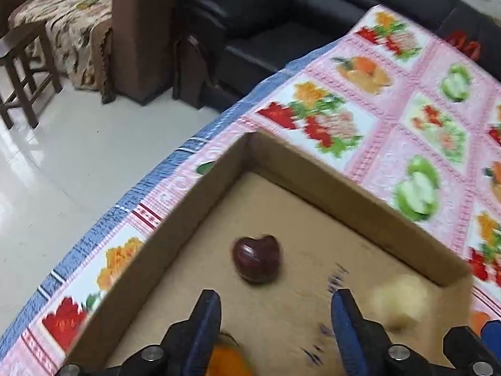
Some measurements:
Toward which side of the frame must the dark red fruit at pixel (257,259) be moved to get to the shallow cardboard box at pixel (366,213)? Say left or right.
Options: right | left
right
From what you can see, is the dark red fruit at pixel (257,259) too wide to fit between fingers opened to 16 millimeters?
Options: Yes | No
Yes
